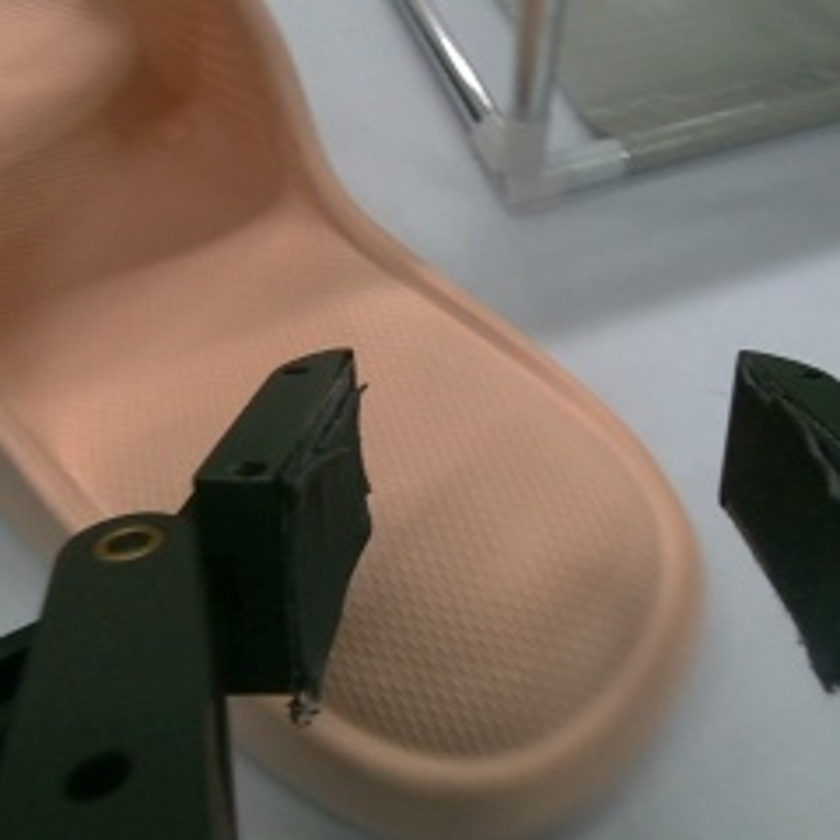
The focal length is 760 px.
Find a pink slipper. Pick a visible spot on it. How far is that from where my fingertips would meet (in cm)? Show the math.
Where the fingertips would meet: pixel (530, 387), depth ≈ 10.8 cm
Pink slipper: pixel (78, 239), depth ≈ 17.0 cm
Ahead = object depth − fingertip depth = 17.0 − 10.8 = 6.2 cm
Right of the fingertips ≈ -9.9 cm
Down from the fingertips ≈ -3.6 cm
Straight-line distance = √(ahead² + right² + down²) = √(6.2² + (-9.9)² + (-3.6)²) = 12.2 cm
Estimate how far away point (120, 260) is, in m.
0.17
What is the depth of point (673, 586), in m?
0.13
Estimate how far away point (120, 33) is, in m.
0.18
